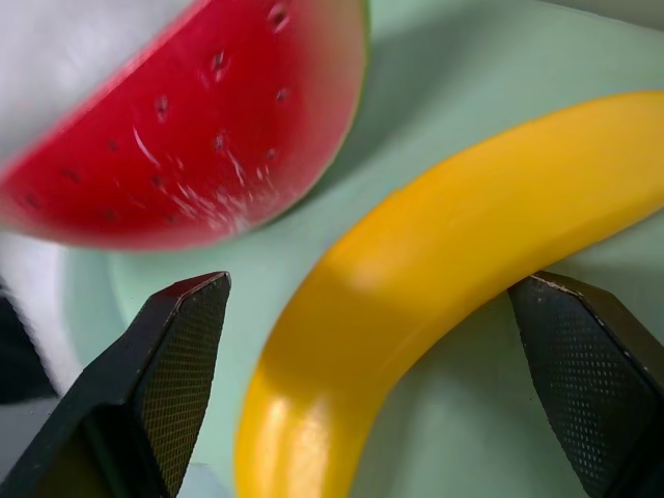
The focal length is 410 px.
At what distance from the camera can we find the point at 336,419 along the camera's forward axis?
0.09m

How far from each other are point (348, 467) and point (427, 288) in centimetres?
4.4

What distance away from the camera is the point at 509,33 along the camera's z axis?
121mm

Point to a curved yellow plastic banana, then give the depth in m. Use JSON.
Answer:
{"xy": [437, 260], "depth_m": 0.089}

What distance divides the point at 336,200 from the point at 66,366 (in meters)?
0.15

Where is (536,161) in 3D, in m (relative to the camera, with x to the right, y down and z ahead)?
(0.045, -0.019, 0.087)

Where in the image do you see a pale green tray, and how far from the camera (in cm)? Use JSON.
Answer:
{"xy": [457, 63], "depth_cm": 12.7}

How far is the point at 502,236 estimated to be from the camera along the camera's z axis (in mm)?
86

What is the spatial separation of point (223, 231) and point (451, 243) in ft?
0.24

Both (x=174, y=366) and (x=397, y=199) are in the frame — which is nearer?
(x=174, y=366)

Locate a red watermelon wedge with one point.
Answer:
(196, 136)

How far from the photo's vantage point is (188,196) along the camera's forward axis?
0.360ft

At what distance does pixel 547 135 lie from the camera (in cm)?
8.8

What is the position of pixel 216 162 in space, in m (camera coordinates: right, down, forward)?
(-0.028, -0.022, 0.103)

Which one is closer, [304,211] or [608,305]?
[608,305]

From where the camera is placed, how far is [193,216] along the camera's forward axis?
0.12m

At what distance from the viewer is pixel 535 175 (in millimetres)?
86

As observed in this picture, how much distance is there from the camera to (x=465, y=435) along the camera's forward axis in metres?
0.10

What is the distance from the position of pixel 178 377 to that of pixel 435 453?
66mm

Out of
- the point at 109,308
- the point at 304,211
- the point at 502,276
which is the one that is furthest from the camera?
the point at 109,308
